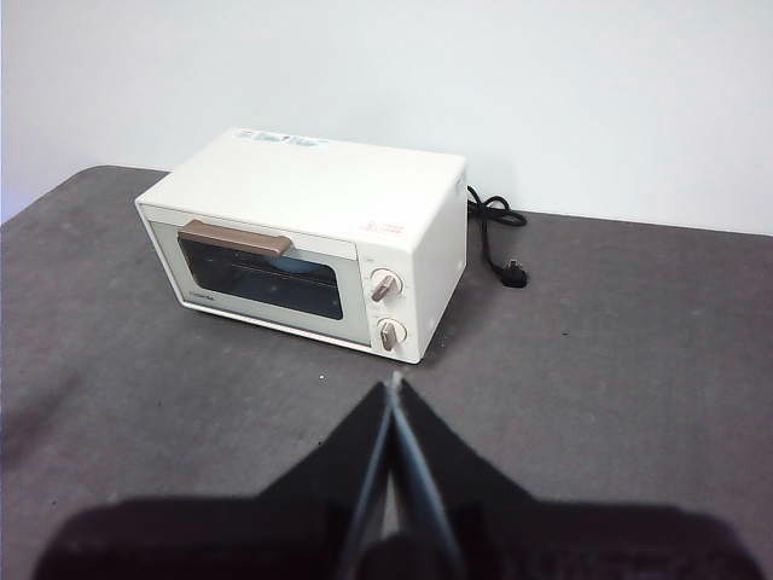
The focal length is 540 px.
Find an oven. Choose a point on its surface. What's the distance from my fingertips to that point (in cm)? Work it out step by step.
Where the fingertips would meet: at (395, 393), depth ≈ 13.4 cm
Oven: at (307, 241), depth ≈ 59.4 cm
Ahead = object depth - fingertip depth = 59.4 - 13.4 = 46.0 cm
Right of the fingertips ≈ -9.7 cm
Down from the fingertips ≈ -7.8 cm
Straight-line distance = √(ahead² + right² + down²) = √(46.0² + (-9.7)² + (-7.8)²) = 47.7 cm
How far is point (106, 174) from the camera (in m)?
1.14
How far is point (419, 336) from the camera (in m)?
0.64
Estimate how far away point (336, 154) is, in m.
0.71
